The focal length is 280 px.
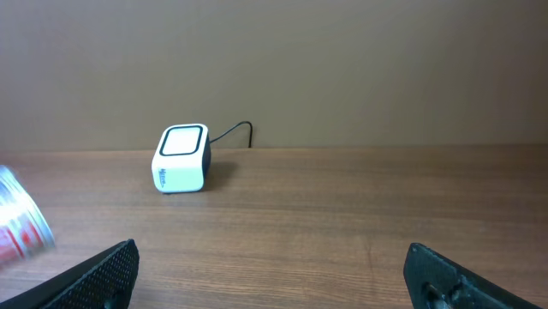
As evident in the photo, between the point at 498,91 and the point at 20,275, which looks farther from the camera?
the point at 498,91

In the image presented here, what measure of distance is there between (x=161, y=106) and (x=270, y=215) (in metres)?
0.383

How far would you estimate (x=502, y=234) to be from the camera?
0.346m

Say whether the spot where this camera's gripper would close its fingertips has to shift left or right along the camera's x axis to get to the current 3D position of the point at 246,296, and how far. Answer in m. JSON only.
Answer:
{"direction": "left", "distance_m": 0.026}

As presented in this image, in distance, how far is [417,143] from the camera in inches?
23.47

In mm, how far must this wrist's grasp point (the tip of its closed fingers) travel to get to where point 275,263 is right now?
255

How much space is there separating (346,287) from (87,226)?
0.386 meters

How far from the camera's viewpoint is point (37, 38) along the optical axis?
0.593m

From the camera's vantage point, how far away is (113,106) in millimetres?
644

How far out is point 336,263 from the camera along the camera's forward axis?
0.323m

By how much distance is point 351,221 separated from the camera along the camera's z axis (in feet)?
1.278

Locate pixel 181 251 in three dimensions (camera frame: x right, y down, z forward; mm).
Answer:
(-116, 127, 359)

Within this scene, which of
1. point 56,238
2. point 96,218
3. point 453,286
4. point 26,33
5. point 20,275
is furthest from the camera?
point 26,33

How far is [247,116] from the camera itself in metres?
0.614

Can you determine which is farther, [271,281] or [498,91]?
[498,91]

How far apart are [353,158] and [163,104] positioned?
43.1cm

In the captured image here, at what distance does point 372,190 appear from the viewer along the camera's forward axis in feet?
1.491

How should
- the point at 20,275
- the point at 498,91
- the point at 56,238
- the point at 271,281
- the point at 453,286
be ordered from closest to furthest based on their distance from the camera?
the point at 453,286
the point at 271,281
the point at 20,275
the point at 56,238
the point at 498,91

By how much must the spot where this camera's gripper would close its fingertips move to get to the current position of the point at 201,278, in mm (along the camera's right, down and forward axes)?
(-80, 108, 223)

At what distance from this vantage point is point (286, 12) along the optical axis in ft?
1.682

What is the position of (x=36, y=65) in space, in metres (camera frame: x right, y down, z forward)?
(-0.530, -0.198, 0.620)

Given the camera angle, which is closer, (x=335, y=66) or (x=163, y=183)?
(x=163, y=183)

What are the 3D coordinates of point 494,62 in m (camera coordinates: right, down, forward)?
(0.413, -0.169, 0.508)

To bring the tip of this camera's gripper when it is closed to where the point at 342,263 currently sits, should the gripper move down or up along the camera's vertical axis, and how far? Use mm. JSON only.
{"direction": "down", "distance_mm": 94}

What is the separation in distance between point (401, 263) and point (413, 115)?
0.356m

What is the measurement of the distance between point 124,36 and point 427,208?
25.28 inches

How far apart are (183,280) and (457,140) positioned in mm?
587
